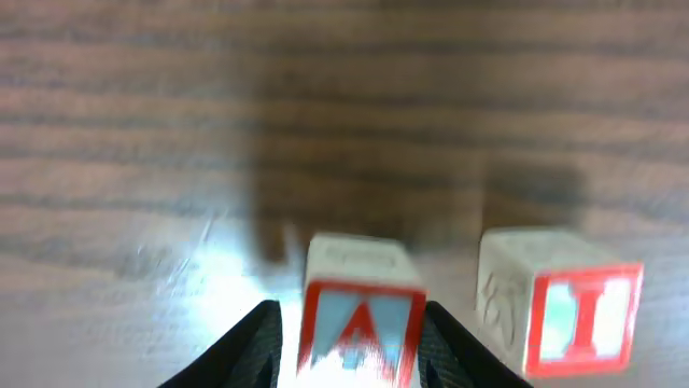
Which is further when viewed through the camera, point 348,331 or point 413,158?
point 413,158

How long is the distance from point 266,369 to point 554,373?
2.97 inches

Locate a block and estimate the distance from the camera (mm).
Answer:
[362, 322], 84 mm

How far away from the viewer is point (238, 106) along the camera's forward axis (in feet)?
0.331

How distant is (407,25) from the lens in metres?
0.100

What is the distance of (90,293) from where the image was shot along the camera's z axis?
109mm

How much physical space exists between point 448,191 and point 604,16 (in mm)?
69

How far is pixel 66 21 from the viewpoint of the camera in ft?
0.304

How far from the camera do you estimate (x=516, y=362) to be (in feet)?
0.310

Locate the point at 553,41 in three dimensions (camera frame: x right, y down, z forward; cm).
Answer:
(6.2, -4.6, 10.4)

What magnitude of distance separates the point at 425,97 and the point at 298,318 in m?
0.082

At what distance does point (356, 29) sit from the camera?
0.099 m

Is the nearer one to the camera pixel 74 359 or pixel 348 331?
pixel 348 331

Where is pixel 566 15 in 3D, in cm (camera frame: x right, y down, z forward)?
(6.5, -5.3, 10.3)

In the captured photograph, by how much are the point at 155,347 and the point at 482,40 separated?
0.465ft

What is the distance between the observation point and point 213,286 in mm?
112

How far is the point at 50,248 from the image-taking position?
105 millimetres
